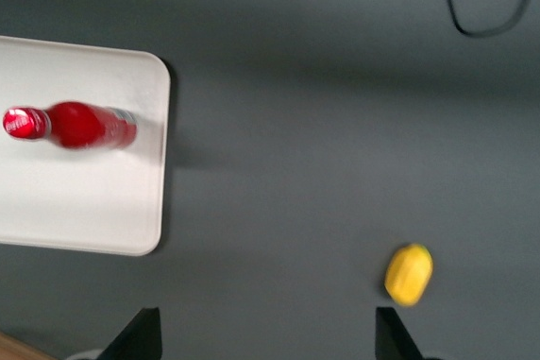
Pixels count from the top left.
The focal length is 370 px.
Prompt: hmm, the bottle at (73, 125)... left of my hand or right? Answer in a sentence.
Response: For alignment with the bottle at (73, 125), the direction of travel is left.

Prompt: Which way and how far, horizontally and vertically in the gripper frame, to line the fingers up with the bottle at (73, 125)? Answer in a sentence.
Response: The in-plane displacement from the gripper axis to the bottle at (73, 125) amounts to 0.198 m left and 0.090 m up.

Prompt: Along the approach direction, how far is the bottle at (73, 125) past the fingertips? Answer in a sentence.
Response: Along where the gripper points, the separation between its tips and the bottle at (73, 125) is 0.207 m.

